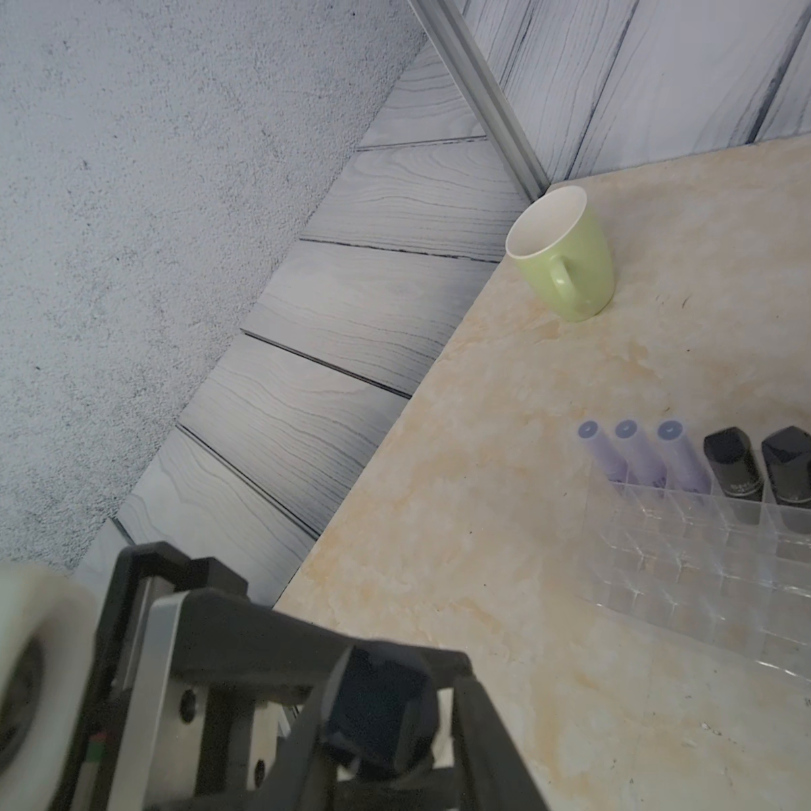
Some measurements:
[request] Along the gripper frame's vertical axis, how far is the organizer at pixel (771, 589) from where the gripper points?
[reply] Down by 4.2 inches
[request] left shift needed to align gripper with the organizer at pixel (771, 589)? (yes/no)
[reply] No
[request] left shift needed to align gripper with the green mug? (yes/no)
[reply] No
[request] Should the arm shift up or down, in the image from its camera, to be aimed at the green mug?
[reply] Up
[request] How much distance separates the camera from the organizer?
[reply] About 10.5 inches
